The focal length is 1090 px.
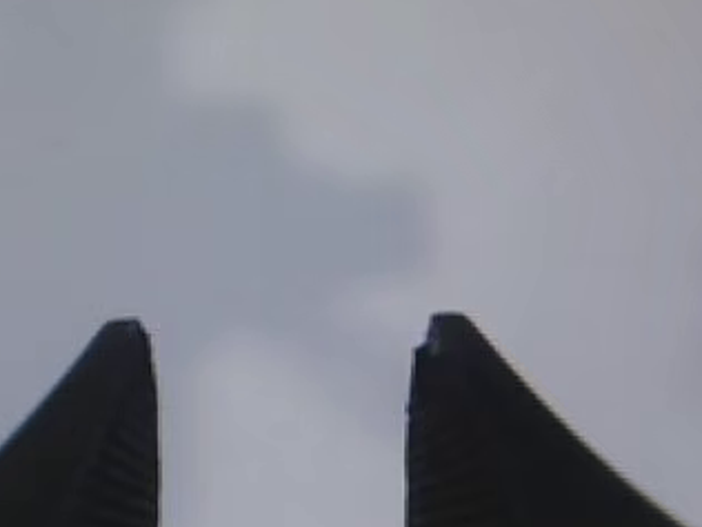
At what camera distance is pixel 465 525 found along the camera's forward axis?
0.322ft

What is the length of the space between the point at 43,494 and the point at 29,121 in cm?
23.2

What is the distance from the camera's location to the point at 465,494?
0.097 metres

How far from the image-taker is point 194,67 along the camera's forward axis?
307mm

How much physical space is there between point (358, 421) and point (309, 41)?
108 mm

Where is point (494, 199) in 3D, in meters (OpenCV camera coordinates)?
(0.041, -0.018, 0.312)

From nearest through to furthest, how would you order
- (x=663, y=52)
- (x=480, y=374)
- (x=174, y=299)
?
(x=480, y=374) → (x=174, y=299) → (x=663, y=52)

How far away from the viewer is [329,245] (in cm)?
30.4

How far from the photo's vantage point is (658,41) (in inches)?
12.77

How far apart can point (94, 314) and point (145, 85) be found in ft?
0.216

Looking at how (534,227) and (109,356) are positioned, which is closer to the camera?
(109,356)

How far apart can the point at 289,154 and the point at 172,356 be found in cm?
6.4

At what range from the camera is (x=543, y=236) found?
12.27 inches

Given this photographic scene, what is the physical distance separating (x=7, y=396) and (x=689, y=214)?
19.4cm

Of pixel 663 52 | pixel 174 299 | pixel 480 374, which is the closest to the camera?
pixel 480 374

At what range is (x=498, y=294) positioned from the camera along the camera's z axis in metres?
0.308

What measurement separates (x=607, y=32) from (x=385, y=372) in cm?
12.0

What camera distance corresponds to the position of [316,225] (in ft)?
0.999

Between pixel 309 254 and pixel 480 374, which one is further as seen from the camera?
pixel 309 254

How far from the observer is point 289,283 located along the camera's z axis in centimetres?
30.1

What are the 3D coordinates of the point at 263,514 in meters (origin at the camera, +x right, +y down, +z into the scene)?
(-0.023, 0.064, 0.292)

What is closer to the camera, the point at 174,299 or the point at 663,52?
the point at 174,299

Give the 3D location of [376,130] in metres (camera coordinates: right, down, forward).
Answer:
(0.007, -0.038, 0.310)
